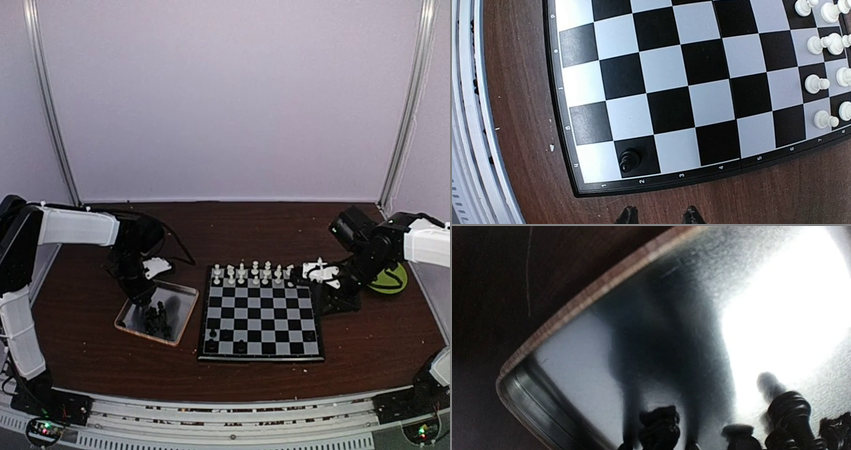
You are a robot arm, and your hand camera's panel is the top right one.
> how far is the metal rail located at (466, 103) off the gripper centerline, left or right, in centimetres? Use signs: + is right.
-21.5
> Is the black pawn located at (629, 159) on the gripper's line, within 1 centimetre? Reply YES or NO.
NO
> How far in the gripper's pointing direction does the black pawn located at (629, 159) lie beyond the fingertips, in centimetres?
6.6
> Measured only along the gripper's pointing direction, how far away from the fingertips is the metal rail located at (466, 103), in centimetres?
10.9
